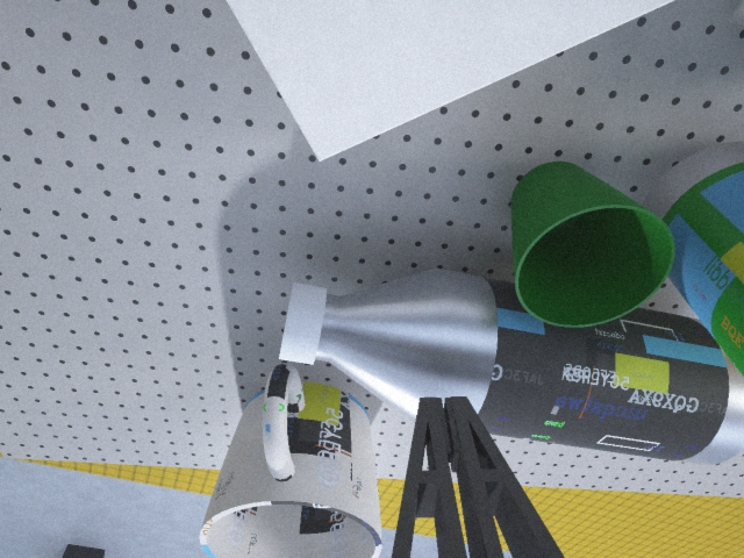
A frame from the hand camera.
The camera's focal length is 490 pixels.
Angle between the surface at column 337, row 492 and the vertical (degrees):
2 degrees
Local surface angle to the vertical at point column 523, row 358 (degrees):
45 degrees
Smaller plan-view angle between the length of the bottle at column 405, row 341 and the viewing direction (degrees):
76 degrees
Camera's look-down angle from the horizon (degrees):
52 degrees
